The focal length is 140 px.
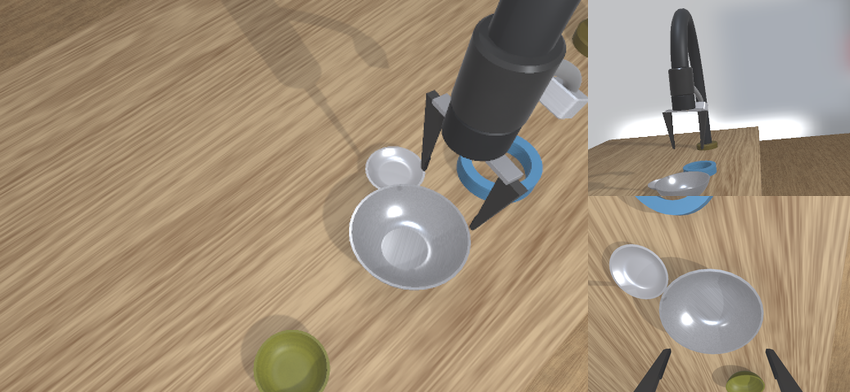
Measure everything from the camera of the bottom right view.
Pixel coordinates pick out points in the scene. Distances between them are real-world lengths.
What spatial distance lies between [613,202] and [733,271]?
16.7cm

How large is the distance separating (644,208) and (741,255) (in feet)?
0.43

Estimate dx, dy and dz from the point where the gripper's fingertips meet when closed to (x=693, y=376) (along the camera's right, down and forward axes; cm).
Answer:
(-5.6, 14.1, 20.7)

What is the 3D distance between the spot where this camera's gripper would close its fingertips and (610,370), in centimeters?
33.8

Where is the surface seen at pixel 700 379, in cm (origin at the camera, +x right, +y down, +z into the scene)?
(-4.2, 19.4, 32.7)

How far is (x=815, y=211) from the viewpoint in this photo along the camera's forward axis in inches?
6.65

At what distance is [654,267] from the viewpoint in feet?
0.66

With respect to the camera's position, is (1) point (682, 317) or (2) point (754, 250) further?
(1) point (682, 317)

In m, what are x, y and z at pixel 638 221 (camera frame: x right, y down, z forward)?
(-0.100, -0.090, 0.179)

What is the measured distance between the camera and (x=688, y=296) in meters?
0.22

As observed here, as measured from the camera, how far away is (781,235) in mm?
182

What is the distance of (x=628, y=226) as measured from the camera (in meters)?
0.18

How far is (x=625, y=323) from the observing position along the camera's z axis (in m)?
0.26

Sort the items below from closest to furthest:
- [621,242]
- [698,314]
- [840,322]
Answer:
[621,242], [698,314], [840,322]

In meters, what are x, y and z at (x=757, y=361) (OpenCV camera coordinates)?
(0.079, 0.137, 0.293)

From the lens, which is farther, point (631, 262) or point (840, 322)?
point (840, 322)

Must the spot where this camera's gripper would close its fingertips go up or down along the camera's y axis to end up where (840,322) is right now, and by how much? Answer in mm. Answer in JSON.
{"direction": "down", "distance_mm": 227}

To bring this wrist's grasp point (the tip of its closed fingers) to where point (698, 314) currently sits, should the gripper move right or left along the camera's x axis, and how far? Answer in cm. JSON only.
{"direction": "left", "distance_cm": 3.3}

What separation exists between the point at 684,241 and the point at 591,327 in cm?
23.9

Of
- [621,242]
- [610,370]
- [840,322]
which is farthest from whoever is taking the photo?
[840,322]

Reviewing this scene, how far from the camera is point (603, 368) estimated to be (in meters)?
0.32

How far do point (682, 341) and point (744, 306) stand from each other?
4.25 inches

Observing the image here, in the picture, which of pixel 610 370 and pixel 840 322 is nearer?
pixel 610 370

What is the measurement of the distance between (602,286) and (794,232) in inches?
11.20

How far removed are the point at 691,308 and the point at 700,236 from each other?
109mm

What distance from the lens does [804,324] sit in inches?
9.69

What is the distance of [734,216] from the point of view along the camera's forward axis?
17.4cm
